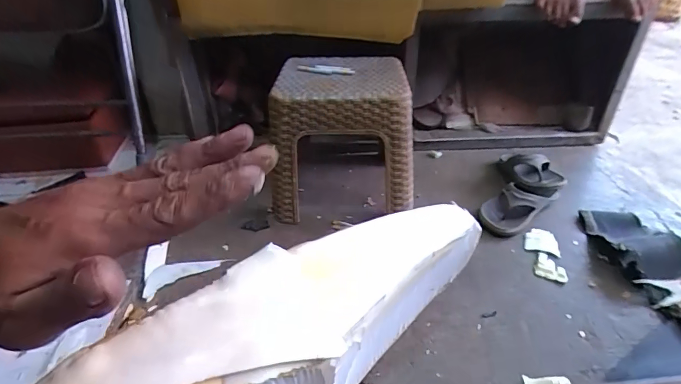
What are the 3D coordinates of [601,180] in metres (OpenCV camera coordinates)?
(0.692, -0.031, 1.025)

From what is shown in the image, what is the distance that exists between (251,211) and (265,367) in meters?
0.623

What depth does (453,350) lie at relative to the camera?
2.048 ft

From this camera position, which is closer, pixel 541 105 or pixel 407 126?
pixel 407 126

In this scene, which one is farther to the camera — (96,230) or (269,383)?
(269,383)

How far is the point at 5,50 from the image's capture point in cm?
93.9

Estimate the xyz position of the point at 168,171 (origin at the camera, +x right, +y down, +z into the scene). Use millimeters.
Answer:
(-95, -11, 215)

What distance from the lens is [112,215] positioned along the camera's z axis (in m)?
0.187

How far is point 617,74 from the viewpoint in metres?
1.098

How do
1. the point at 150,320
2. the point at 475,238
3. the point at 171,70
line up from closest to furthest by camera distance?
the point at 150,320
the point at 475,238
the point at 171,70

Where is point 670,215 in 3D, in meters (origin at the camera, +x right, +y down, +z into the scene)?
(0.766, 0.053, 0.897)

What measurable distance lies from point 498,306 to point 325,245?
0.451m

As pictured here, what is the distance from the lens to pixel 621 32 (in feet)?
3.356

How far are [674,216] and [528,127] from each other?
45.9 centimetres

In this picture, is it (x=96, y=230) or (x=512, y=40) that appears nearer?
(x=96, y=230)

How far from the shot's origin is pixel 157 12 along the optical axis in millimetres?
914

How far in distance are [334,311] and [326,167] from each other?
76.1 centimetres

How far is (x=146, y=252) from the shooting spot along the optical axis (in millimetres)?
776

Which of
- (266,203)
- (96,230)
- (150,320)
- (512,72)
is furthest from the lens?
(512,72)

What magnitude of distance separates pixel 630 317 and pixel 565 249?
179 mm

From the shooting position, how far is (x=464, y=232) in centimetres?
48.5

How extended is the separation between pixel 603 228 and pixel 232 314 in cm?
86.0

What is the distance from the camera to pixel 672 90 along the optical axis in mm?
2038
